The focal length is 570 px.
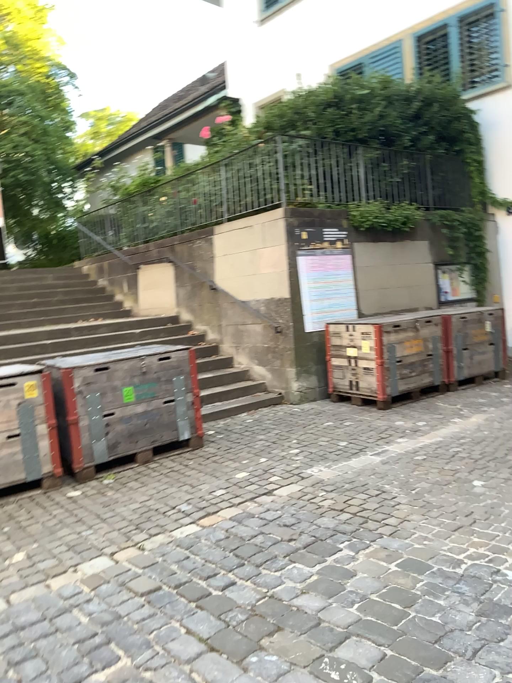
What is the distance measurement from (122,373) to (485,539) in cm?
314

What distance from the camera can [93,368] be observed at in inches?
188

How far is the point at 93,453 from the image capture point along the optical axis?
15.5 feet

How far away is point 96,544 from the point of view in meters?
3.44

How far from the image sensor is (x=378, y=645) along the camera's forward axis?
2.11m

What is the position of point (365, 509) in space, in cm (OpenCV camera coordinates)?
(68, 107, 347)

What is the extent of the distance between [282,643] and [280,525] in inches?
46.5

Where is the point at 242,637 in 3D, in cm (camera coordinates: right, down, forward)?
(-5, 122, 227)

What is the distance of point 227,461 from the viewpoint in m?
4.82

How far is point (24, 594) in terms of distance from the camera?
9.56 feet

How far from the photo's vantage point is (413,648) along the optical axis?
2.07 metres

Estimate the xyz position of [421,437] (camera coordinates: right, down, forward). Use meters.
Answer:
(1.43, 0.89, 4.88)

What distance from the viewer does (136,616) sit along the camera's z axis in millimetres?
2553

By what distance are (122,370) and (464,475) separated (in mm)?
2828

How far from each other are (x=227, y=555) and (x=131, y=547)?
2.10 ft

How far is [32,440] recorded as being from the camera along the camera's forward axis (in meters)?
4.41

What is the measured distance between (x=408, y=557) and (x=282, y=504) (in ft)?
3.67
